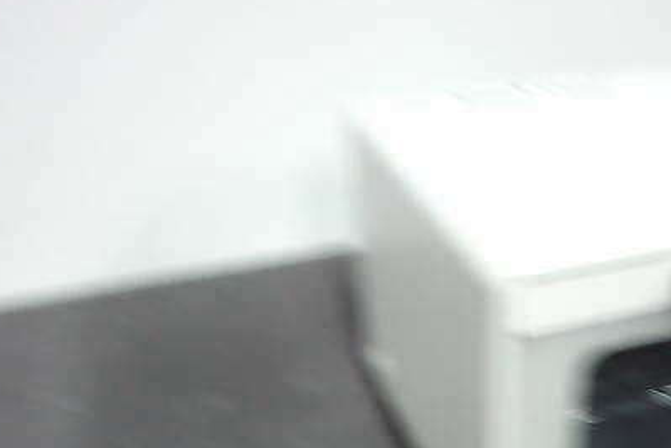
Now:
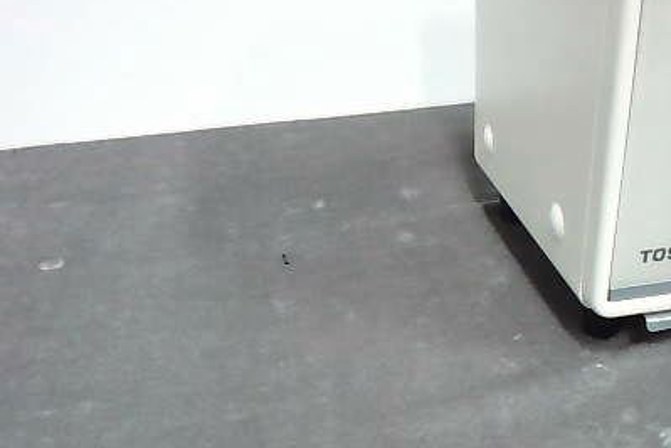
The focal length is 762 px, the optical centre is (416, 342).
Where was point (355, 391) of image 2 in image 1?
out of view
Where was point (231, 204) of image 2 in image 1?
[129, 411]
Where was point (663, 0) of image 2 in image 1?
[537, 371]
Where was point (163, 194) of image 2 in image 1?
[56, 399]
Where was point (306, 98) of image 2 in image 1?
[197, 258]
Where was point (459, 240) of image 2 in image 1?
out of view
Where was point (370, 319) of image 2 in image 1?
out of view
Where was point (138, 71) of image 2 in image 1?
[18, 248]
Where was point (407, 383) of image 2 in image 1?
out of view
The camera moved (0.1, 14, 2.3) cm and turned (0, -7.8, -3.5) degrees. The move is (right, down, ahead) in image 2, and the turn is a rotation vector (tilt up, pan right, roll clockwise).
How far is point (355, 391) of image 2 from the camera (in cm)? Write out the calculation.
Match in image 1: out of view, so can't triangulate
Depth by eye ~ 35.7 cm
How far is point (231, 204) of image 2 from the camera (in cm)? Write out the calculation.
Match in image 1: (129, 411)
Lens distortion: small
With the camera's turn undone = (129, 411) rotated by (0, 7.8, 3.5) degrees = (239, 394)
Disparity in y = 394 - 204 = 190 px
Pixels from centre = 394 - 342 = 52 px
Depth = (focal length * move down - pixels from centre * move ahead) / disparity = (762 * 14 - 52 * 2.3) / 190 = (10668 - 119.6) / 190 = 10548.4 / 190 = 55.5 cm
